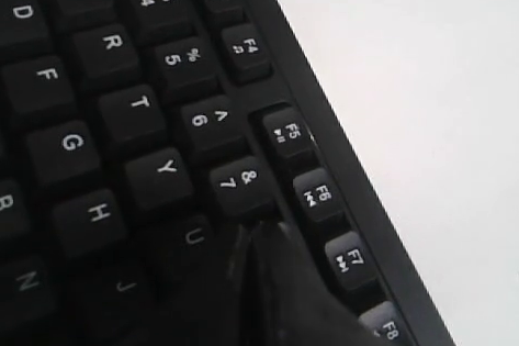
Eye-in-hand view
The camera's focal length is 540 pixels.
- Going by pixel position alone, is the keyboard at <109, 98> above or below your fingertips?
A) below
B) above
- B
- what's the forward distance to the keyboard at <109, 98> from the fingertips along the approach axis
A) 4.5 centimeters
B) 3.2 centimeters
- B
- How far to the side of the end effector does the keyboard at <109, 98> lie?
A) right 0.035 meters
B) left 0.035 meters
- B
